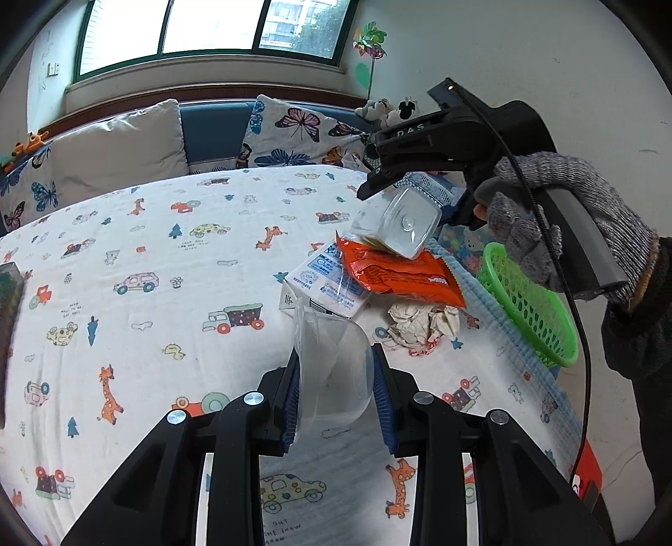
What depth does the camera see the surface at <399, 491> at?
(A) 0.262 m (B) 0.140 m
B
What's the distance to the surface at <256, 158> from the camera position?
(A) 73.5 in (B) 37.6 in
B
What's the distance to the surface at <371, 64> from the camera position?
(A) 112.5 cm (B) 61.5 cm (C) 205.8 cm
A
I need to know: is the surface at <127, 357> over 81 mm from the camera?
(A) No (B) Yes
B
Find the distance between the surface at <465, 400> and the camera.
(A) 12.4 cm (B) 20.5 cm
B
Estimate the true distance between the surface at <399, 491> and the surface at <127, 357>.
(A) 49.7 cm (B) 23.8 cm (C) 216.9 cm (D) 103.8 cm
B
